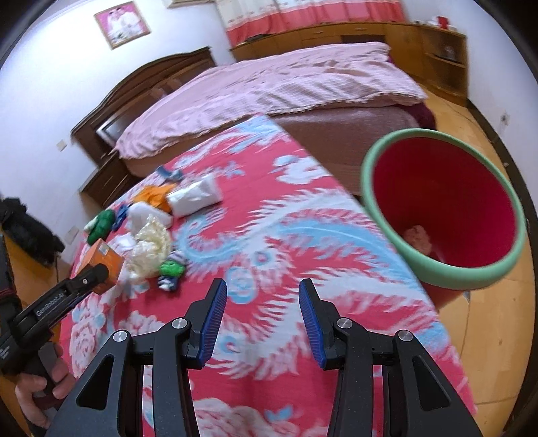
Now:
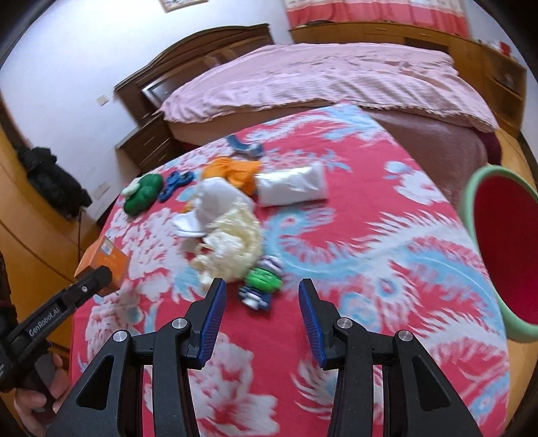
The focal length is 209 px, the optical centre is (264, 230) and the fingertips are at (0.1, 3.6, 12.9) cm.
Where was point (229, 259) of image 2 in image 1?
[142, 257]
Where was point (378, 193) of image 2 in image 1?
[262, 186]
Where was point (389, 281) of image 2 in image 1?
[264, 252]
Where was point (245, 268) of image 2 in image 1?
[160, 263]
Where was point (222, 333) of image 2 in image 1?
[152, 315]
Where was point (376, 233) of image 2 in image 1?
[255, 218]
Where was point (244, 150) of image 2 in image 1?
[169, 177]
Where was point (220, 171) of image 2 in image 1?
[144, 197]
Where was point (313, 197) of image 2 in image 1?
[210, 202]
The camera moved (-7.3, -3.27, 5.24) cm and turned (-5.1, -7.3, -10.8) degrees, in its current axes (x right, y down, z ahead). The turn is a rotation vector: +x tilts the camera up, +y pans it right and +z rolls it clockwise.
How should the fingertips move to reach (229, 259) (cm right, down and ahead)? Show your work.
Match in image 1: (142, 257)
Lens distortion: too large to triangulate
Depth ≈ 14.7 cm
Right of the camera = (x - centre x) · depth / focal length = (229 - 264) · 14.7 / 209 = -2.5 cm
Down from the camera = (y - centre y) · depth / focal length = (259 - 230) · 14.7 / 209 = 2.0 cm
Offset = (right, down, depth) - fingertips = (-2.5, 2.0, 14.7) - (0.1, 3.6, 12.9) = (-2.6, -1.6, 1.8) cm
Between the fingers? no
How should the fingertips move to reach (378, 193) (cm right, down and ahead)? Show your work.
Match in image 1: (262, 186)
Lens distortion: too large to triangulate
Depth ≈ 18.2 cm
Right of the camera ≈ 11.2 cm
Down from the camera ≈ -3.6 cm
Offset = (right, down, depth) - fingertips = (11.2, -3.6, 18.2) - (0.1, 3.6, 12.9) = (11.1, -7.2, 5.3) cm
Between the fingers? no
